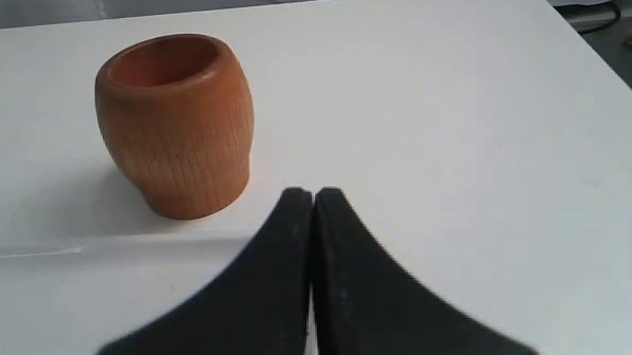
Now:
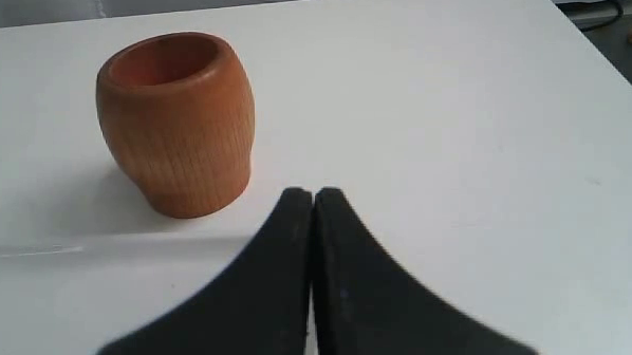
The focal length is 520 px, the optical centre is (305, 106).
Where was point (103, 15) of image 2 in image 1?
[103, 15]
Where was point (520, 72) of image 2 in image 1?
[518, 74]
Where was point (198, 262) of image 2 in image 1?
[196, 263]
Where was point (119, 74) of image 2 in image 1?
[119, 75]
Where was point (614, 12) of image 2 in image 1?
[612, 14]
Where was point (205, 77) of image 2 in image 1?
[204, 79]
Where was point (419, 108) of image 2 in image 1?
[417, 110]
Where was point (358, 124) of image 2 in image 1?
[357, 125]
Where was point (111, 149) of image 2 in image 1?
[110, 151]
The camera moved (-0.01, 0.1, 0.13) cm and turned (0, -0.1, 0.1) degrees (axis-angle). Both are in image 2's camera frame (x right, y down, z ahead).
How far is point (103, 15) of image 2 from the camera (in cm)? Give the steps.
Match in image 1: (103, 15)
Lens distortion: small
Corrected for the turn = (103, 15) rotated by (0, 0.1, -0.1) degrees = (104, 15)
Shift in x = 104 - 103 = 1 px, too small to triangulate
Depth ≈ 80.8 cm
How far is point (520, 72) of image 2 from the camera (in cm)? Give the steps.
Match in image 1: (518, 74)
Lens distortion: small
Corrected for the turn = (518, 74) rotated by (0, 0.1, -0.1) degrees = (519, 74)
Shift in y = 74 - 72 = 2 px, too small to triangulate
Depth ≈ 50.2 cm
